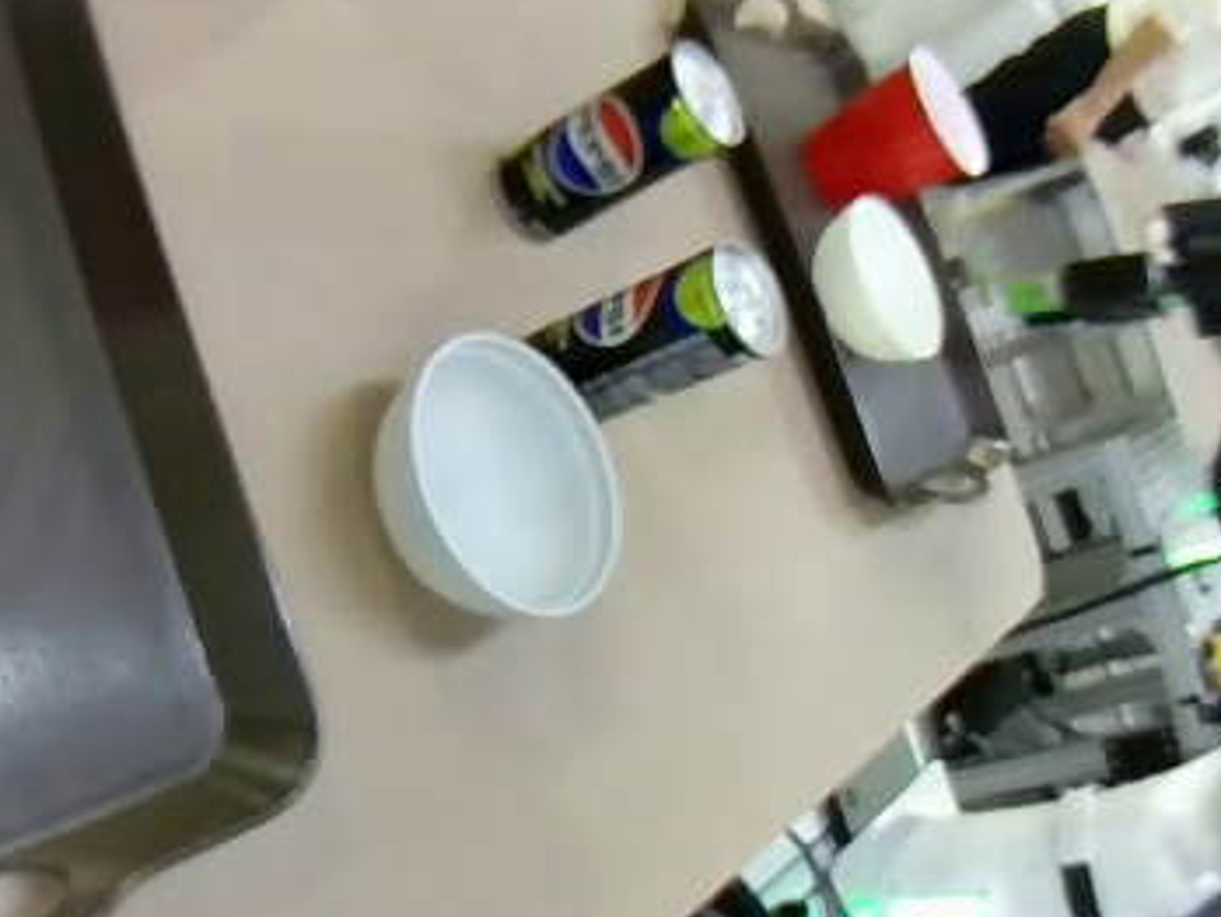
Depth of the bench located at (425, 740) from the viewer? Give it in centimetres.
49.3

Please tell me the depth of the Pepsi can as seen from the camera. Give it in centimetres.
50.6

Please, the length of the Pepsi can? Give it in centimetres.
10.0

